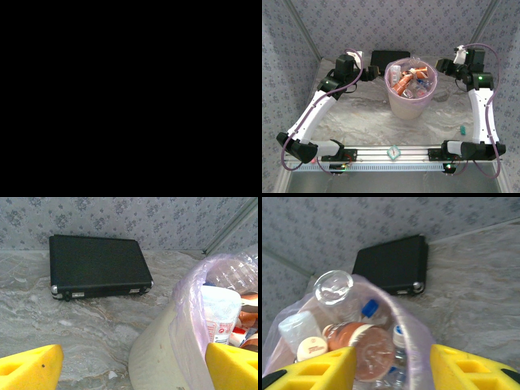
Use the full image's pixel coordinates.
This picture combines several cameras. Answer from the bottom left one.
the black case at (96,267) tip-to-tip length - 29.2 centimetres.
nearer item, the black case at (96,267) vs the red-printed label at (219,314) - The red-printed label.
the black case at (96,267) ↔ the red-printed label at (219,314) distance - 36.4 centimetres.
